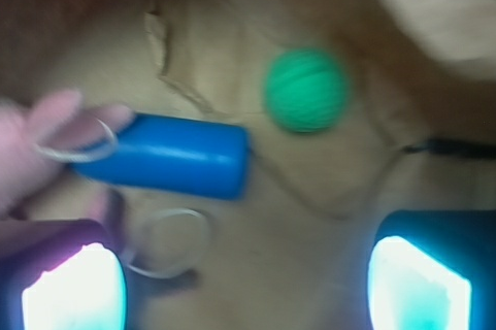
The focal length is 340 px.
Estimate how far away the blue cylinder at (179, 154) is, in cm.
13.1
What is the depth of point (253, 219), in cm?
16.6
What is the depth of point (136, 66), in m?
0.159
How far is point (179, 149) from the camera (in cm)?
13.5
